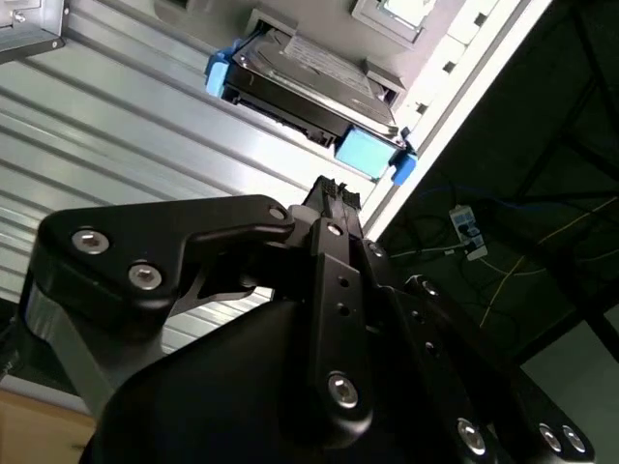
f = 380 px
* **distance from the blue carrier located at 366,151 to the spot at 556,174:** 124.9 centimeters
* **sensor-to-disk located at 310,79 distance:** 20.3 centimeters
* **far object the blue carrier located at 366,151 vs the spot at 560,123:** The spot at 560,123
